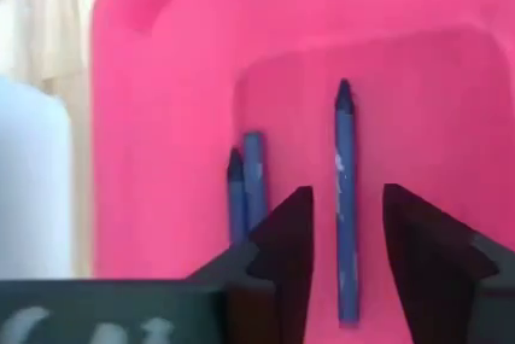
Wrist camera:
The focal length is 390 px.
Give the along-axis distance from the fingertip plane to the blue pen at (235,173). It's 0.039 metres.
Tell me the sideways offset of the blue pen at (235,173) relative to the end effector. It comes to 0.039 metres to the left.
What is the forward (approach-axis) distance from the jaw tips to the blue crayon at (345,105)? 0.041 metres along the approach axis.
